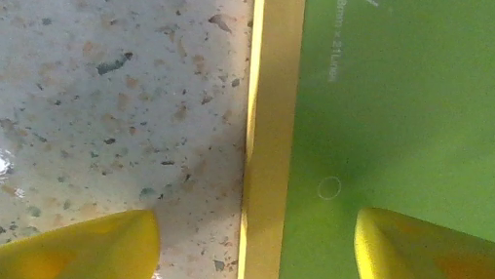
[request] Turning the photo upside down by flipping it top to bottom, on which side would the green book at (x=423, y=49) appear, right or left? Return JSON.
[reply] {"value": "right"}
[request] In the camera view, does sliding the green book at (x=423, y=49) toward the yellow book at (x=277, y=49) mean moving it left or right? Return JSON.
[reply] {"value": "left"}
